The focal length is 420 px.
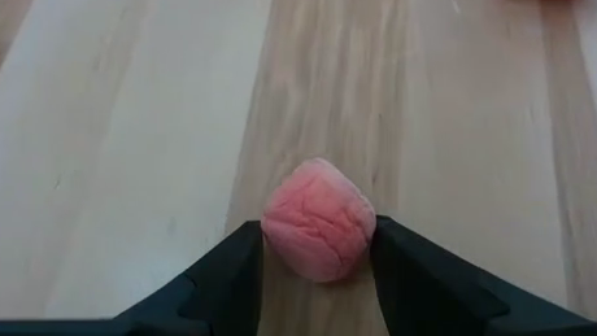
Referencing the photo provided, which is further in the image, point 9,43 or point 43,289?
point 9,43

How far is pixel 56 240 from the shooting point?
11.5cm

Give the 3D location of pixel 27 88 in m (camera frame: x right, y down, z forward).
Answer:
(-0.090, -0.026, 0.133)

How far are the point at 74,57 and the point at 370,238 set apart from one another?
113 mm

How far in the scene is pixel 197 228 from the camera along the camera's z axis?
0.382ft

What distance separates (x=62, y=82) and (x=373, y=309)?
0.391ft

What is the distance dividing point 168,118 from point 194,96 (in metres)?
0.011

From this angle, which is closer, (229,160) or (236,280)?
(236,280)

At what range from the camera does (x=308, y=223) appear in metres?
0.102

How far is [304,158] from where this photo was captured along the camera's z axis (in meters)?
0.124

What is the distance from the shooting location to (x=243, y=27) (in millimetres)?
142

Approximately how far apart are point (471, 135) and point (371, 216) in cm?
4.4

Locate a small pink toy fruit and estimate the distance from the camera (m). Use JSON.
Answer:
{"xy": [318, 218], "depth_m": 0.102}

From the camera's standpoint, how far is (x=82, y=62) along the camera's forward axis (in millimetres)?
137

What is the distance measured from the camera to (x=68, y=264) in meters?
0.112

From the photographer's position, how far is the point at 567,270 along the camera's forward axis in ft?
0.369

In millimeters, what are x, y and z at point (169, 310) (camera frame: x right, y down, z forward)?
(-19, 21, 60)

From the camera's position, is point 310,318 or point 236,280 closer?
point 236,280
